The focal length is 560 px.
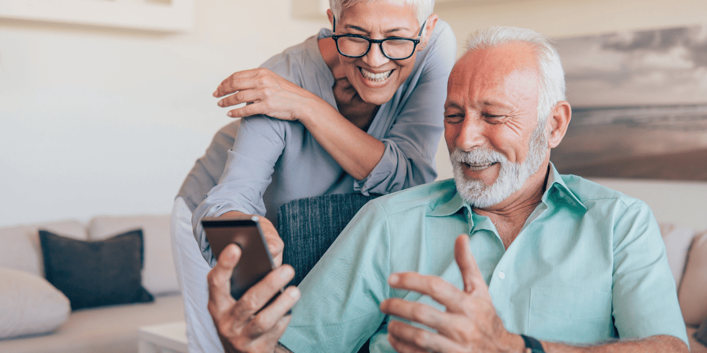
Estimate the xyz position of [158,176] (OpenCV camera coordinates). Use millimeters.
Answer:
(-1419, 2, 4070)

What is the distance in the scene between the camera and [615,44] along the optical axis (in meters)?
3.64

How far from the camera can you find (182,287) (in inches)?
89.1

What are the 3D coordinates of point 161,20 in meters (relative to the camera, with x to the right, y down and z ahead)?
(-1.30, -1.06, 3.79)

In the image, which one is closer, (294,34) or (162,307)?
(162,307)

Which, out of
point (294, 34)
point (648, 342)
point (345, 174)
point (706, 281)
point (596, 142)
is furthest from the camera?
point (294, 34)

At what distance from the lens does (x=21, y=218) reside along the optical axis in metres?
3.56

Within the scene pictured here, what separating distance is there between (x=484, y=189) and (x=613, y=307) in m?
0.38

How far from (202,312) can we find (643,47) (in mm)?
3086

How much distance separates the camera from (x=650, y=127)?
11.7 ft

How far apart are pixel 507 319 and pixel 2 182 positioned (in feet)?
11.1

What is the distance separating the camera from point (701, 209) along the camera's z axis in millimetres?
3467

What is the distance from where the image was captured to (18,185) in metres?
3.53

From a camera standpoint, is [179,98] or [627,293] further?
[179,98]

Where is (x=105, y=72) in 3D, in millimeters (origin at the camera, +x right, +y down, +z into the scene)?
(-1668, -701, 3752)

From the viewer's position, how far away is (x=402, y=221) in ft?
4.58

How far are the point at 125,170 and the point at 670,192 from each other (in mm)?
3624

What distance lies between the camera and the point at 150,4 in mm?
3842

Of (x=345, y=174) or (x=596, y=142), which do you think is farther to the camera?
(x=596, y=142)

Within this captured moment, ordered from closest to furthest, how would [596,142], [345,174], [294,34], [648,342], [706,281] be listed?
[648,342], [345,174], [706,281], [596,142], [294,34]

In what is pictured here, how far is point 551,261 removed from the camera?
4.14ft

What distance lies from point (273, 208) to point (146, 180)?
2627 millimetres

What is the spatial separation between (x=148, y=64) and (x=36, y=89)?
725 millimetres
